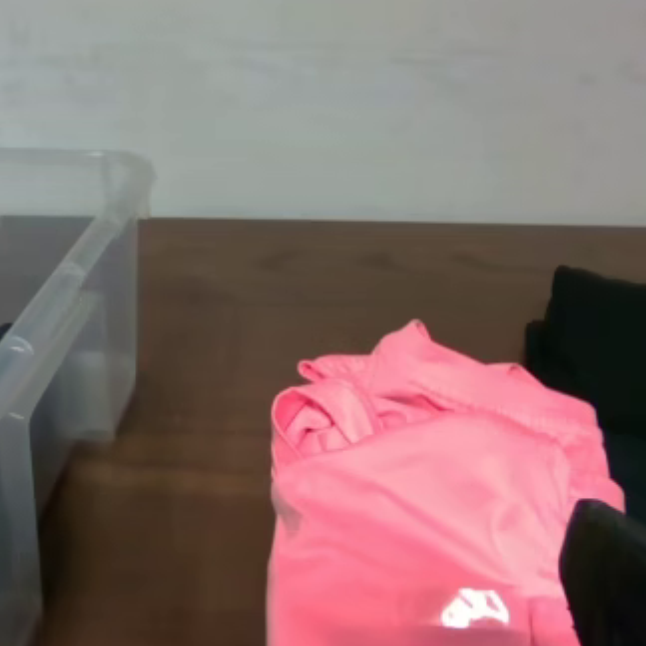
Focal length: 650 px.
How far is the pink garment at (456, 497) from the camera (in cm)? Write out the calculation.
Real size ≈ 13.5 cm
Edge pixels: (274, 497), (621, 497)
Size in the image = 621 - 274 = 347 px
Distance from the camera = focal length · real size / size in the image = 650 · 13.5 / 347 = 25.3 cm
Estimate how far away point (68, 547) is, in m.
0.299
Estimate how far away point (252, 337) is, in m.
0.446
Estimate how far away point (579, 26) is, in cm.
52.8
